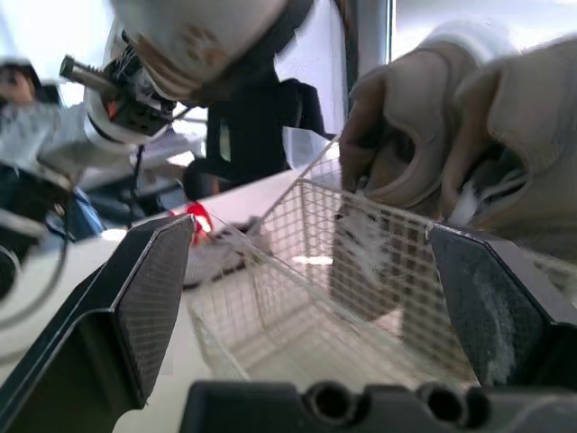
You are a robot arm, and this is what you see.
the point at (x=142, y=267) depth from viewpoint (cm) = 6.8
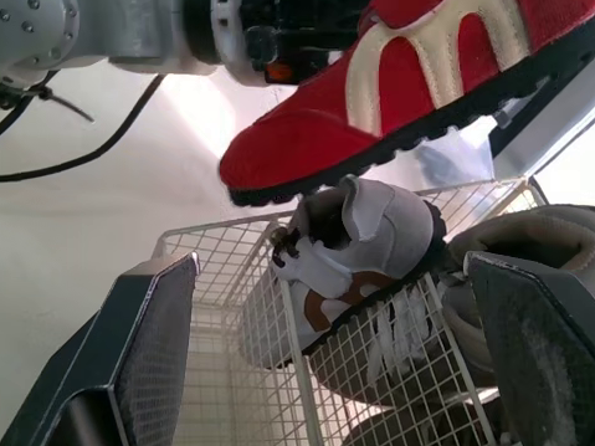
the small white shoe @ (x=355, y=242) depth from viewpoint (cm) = 24.8
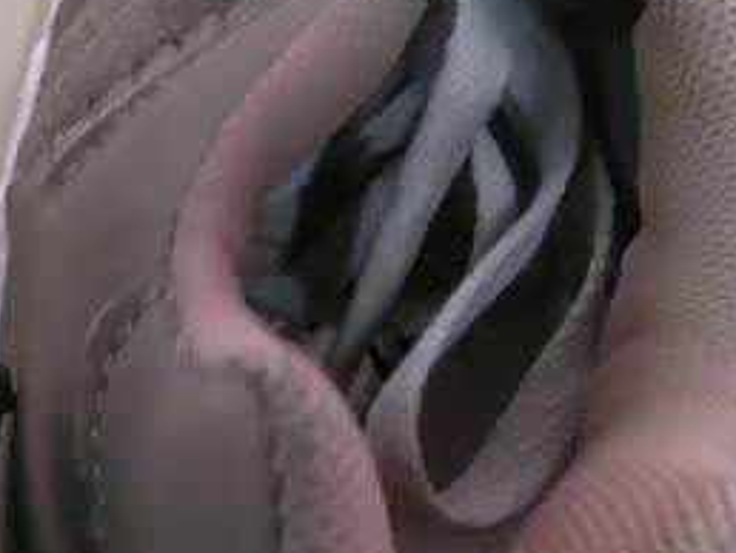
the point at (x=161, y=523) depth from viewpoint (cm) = 6.6
